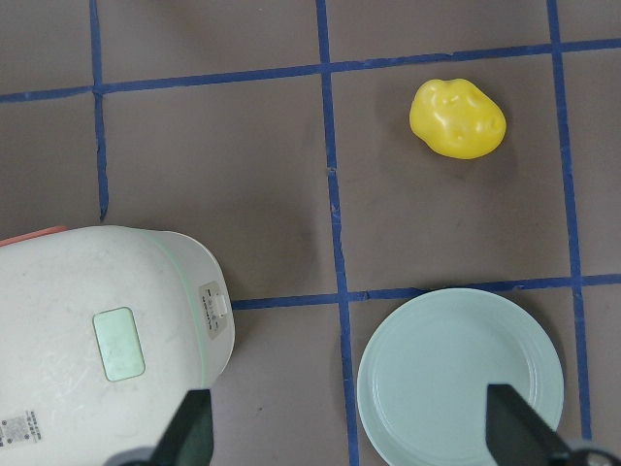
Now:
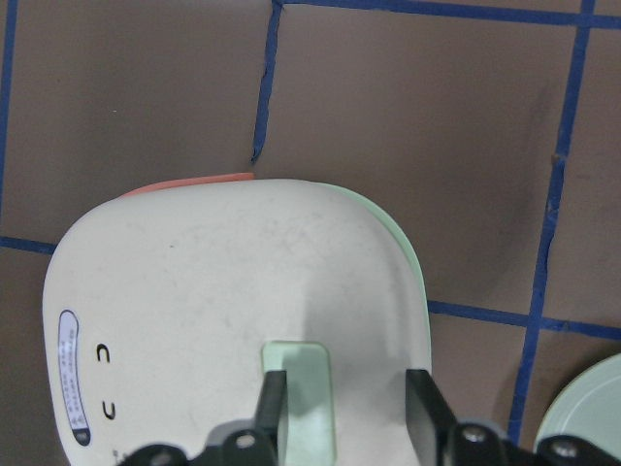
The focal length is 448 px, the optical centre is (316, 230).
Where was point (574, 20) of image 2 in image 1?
[318, 69]
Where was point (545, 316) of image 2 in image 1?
[350, 291]
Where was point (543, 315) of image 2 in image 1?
[348, 290]
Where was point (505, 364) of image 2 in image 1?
[329, 335]
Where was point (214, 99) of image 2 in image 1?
[62, 176]
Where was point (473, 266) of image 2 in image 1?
[288, 264]
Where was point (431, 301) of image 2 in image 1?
[261, 299]
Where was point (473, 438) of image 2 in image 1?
on the gripper
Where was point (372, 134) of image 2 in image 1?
[190, 179]
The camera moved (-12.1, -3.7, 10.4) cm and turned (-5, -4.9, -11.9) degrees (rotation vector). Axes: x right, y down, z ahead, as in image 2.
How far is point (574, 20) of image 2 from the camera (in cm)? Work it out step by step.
In image 1: (318, 69)
Lens distortion: small
Corrected for the turn = (318, 69) rotated by (5, 4.9, 11.9) degrees = (396, 30)
Parallax in x = 396 - 574 = -178 px
Pixels from centre = 396 - 316 = 80 px
Depth = (focal length * move right - pixels from centre * move ahead) / parallax = (448 * (-12.1) - 80 * 10.4) / (-178) = (-5420.8 - 832) / (-178) = -6252.8 / (-178) = 35.1 cm
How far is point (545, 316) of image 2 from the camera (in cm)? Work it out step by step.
In image 1: (350, 291)
Lens distortion: small
Corrected for the turn = (350, 291) rotated by (5, 4.9, 11.9) degrees = (379, 262)
Parallax in x = 379 - 545 = -166 px
Pixels from centre = 379 - 316 = 63 px
Depth = (focal length * move right - pixels from centre * move ahead) / parallax = (448 * (-12.1) - 63 * 10.4) / (-166) = (-5420.8 - 655.2) / (-166) = -6076 / (-166) = 36.6 cm
